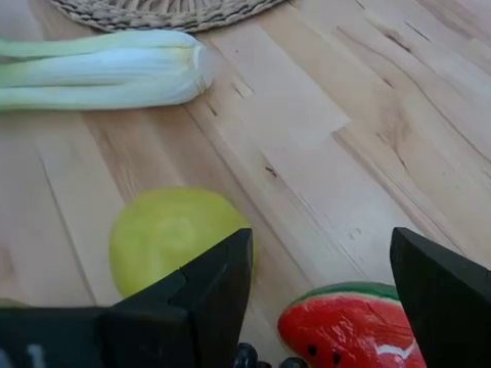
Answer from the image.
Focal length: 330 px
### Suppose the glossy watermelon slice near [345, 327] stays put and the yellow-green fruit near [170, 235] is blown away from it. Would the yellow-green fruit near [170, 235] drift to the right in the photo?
no

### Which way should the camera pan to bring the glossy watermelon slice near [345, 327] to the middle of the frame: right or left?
right

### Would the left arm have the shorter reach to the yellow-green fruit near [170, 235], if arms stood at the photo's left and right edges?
yes

